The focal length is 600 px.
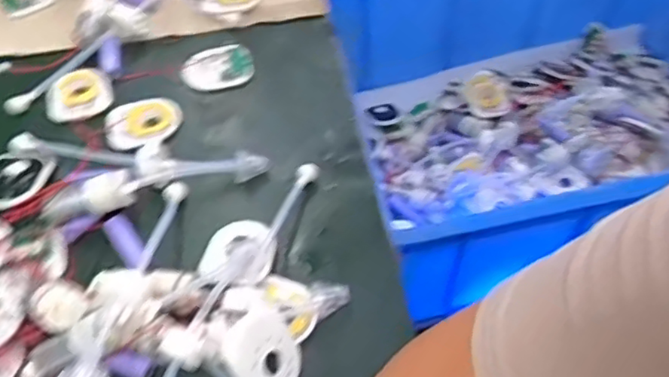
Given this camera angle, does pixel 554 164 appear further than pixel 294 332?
Yes

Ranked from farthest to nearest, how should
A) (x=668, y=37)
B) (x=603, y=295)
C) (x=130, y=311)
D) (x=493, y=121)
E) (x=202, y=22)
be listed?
(x=668, y=37), (x=493, y=121), (x=202, y=22), (x=130, y=311), (x=603, y=295)

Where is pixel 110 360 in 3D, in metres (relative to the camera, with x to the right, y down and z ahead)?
(-0.142, 0.109, 0.382)

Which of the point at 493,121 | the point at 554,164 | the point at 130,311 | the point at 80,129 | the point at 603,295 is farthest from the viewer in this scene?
the point at 493,121

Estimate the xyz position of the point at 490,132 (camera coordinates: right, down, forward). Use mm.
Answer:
(196, -71, 757)

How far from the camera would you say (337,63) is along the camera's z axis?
581 millimetres

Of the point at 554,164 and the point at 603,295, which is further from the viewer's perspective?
the point at 554,164

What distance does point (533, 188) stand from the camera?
2.274ft

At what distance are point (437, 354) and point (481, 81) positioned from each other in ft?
2.096

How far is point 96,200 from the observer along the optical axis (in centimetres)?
43.9

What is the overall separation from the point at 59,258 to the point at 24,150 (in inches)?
4.43

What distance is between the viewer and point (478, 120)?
810mm

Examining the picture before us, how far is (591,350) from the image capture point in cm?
21.3

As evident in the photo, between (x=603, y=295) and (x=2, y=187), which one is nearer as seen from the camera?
(x=603, y=295)

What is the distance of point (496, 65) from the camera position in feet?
2.923

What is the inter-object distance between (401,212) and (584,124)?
24.6cm

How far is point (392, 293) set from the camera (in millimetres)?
442

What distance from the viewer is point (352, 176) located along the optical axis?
48.7 centimetres

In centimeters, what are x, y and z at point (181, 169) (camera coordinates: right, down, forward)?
(-12.0, -1.5, 47.3)

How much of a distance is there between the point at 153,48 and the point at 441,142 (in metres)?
0.401

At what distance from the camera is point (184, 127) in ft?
1.717

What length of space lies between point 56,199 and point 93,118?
0.366ft

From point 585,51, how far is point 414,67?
0.868 feet
